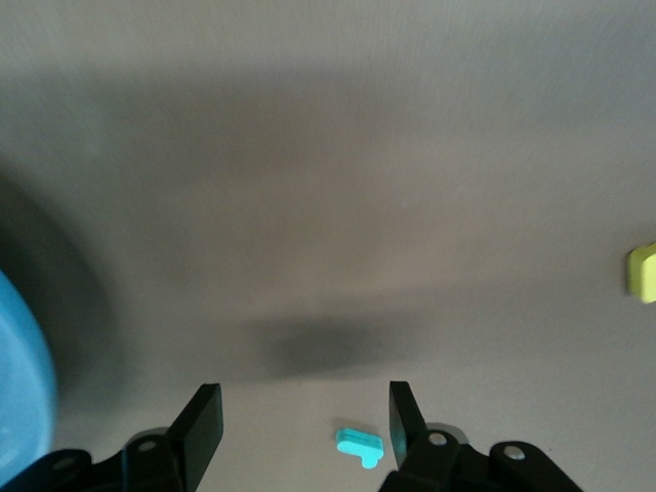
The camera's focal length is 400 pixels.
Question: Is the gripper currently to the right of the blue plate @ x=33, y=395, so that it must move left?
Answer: Yes.

